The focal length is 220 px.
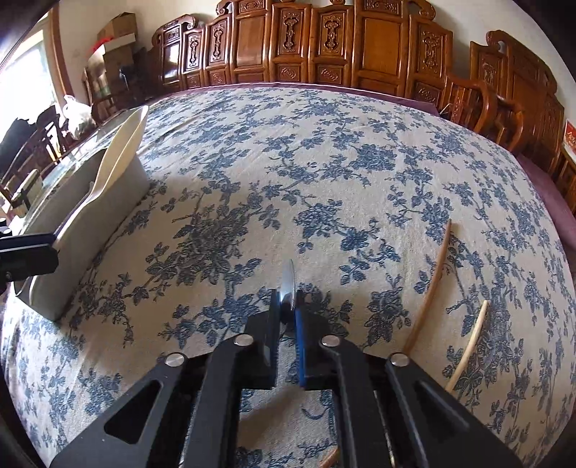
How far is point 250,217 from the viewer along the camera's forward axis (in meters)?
0.175

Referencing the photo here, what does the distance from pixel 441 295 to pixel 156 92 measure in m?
2.016

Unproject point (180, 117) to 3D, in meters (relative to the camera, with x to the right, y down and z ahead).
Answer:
(-0.224, -0.265, 0.374)

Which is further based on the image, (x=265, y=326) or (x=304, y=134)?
(x=304, y=134)

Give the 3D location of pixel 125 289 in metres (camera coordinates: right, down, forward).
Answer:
(-0.127, 0.037, 0.139)

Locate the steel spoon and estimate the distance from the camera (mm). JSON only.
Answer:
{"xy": [288, 284], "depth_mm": 119}

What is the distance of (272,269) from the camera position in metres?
0.145

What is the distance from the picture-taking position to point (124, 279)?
0.475ft

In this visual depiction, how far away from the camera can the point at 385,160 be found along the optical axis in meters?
0.221

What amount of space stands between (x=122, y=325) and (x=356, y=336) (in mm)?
160

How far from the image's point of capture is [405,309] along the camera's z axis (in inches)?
4.75

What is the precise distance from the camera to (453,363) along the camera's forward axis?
9.3cm

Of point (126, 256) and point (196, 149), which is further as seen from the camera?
point (196, 149)

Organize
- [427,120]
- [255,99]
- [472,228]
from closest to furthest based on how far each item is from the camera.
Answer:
[472,228] → [427,120] → [255,99]

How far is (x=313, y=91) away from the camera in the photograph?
0.408 m

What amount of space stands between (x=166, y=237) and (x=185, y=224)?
20mm

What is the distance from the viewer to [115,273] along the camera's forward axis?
148 millimetres

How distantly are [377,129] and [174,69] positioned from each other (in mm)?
1665
